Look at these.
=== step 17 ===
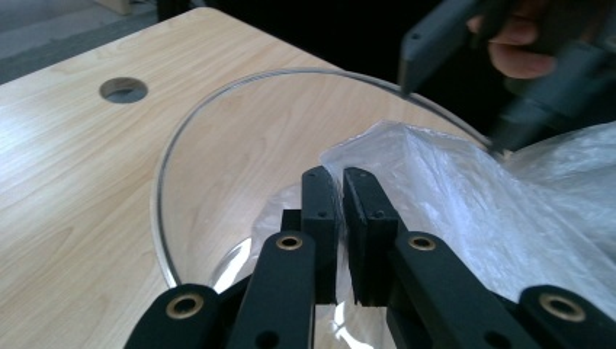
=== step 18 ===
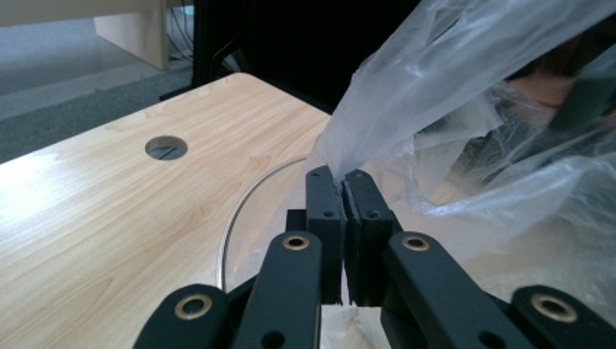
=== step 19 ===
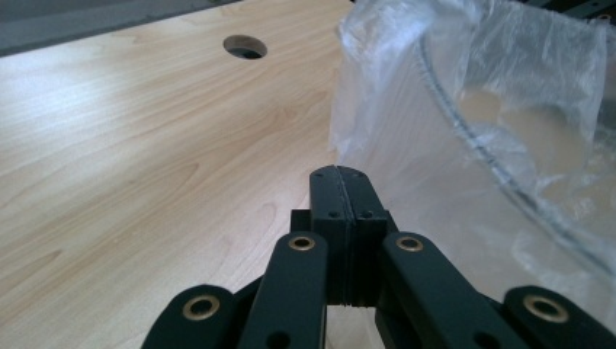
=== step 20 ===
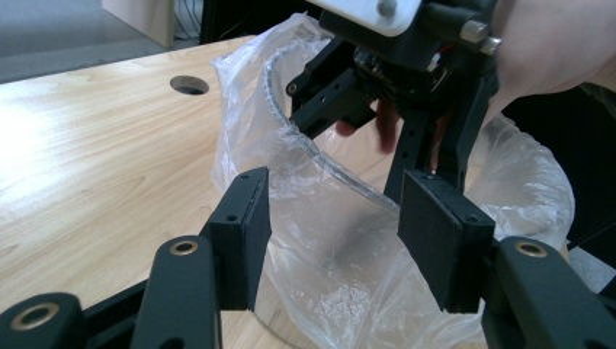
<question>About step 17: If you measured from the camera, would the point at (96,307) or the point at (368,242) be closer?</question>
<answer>the point at (368,242)</answer>
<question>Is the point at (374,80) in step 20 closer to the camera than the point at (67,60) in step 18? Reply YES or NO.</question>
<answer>YES</answer>
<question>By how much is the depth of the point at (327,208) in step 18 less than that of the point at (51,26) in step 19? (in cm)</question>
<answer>121.3 cm</answer>
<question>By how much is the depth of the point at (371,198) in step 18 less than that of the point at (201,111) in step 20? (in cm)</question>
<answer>29.2 cm</answer>
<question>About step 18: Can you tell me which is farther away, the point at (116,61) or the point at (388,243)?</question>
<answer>the point at (116,61)</answer>
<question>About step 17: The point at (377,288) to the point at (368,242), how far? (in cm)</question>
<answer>approximately 1.4 cm</answer>
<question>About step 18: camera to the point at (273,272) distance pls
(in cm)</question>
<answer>approximately 6.2 cm</answer>
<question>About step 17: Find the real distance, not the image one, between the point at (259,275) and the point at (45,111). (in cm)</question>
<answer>approximately 36.5 cm</answer>
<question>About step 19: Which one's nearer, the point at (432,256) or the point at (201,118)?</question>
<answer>the point at (432,256)</answer>
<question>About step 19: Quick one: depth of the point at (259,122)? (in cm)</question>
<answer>approximately 28.3 cm</answer>
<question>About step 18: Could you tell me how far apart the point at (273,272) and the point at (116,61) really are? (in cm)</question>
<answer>approximately 212.4 cm</answer>
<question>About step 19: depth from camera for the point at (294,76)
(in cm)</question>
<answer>approximately 34.1 cm</answer>
